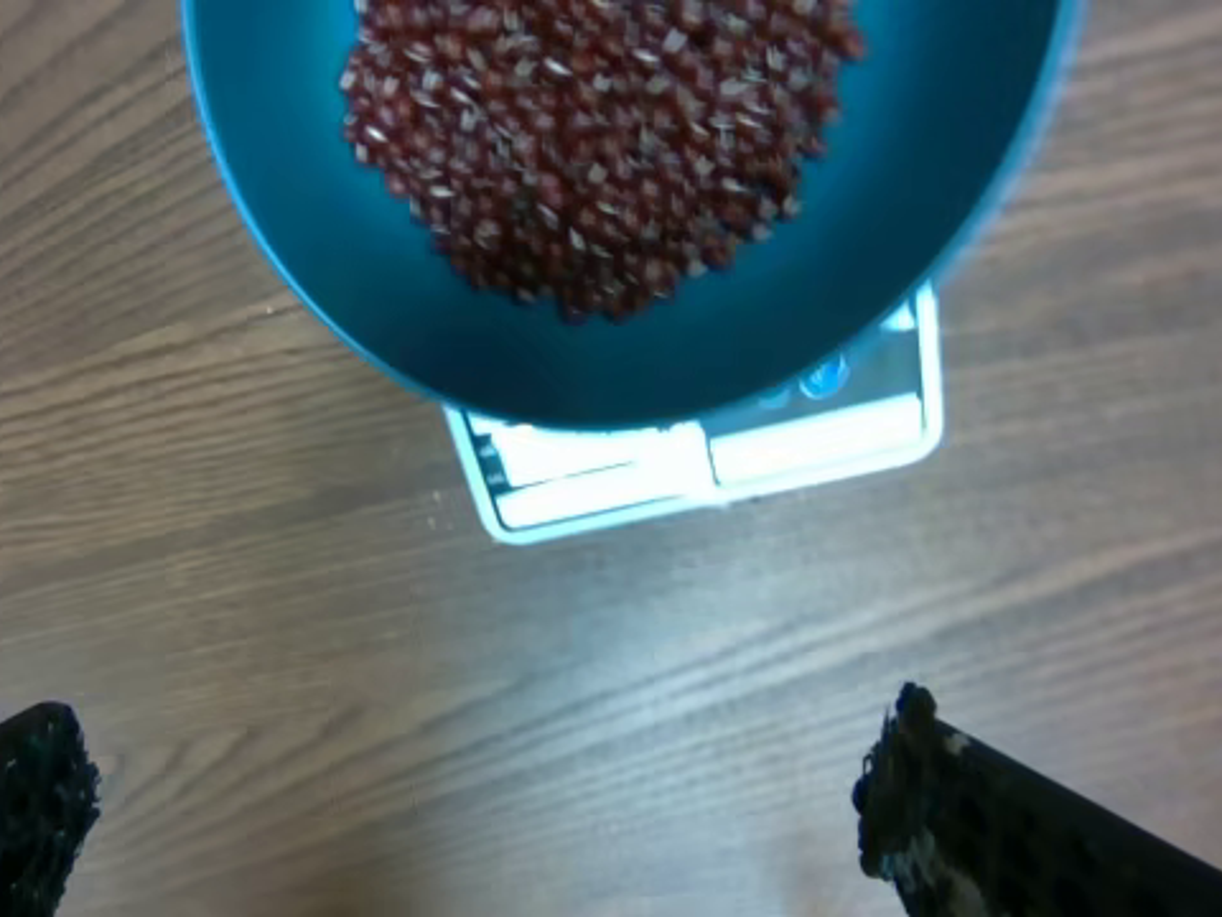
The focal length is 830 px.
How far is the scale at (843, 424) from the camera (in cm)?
26.2
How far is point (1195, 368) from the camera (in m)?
0.262
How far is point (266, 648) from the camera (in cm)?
33.2
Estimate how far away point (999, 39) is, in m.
0.162
